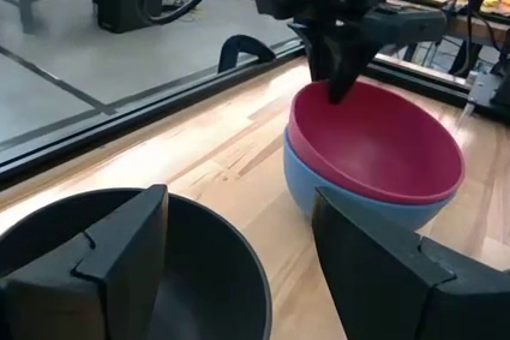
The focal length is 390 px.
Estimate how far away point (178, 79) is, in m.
2.908
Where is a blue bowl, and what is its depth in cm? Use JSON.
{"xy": [409, 216], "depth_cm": 27.0}
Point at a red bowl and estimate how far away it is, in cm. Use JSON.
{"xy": [370, 141], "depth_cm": 38.0}
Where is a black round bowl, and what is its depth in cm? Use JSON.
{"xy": [213, 314], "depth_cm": 24.6}
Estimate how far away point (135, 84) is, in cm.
273.7
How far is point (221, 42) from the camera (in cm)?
387.1
